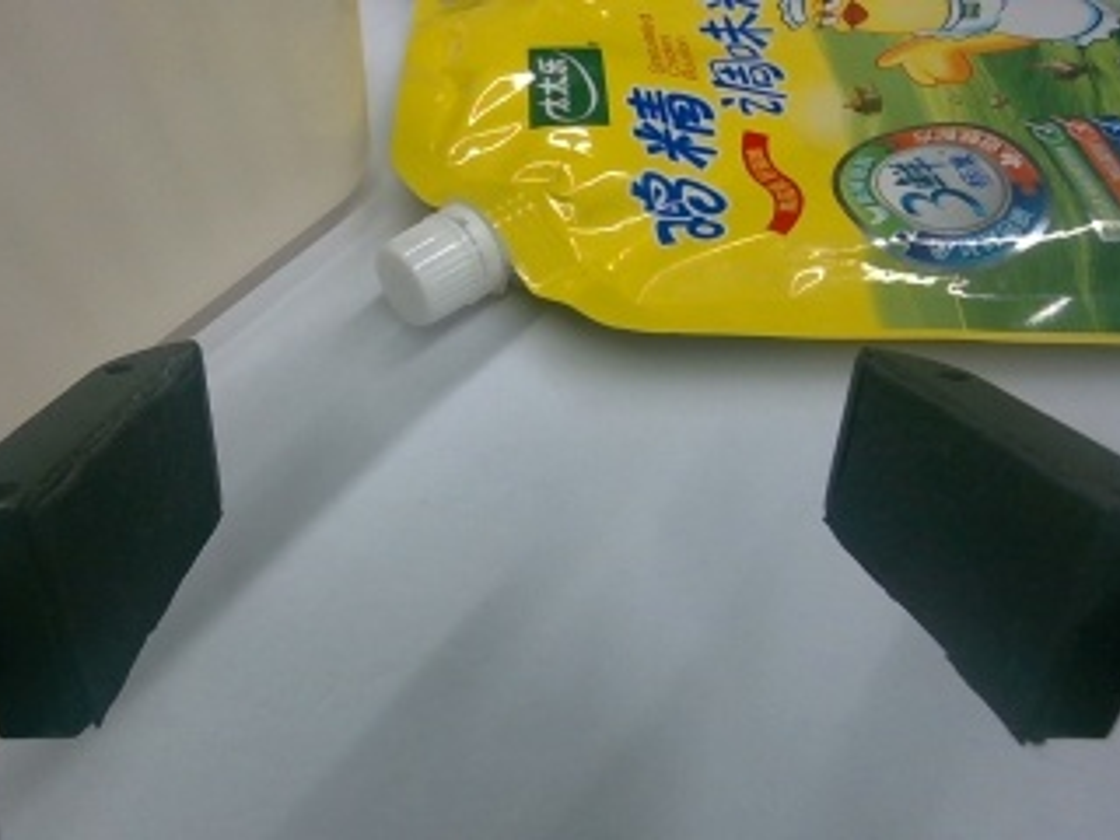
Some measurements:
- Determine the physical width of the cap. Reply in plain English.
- 2.0 cm
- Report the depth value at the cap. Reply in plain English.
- Somewhere near 15.6 cm.
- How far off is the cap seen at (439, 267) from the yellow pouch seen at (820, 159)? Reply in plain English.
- Best guess: 9.4 cm.
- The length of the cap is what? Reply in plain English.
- It measures roughly 2.8 cm.
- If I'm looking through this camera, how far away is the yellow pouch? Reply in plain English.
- Maybe 17.5 cm.
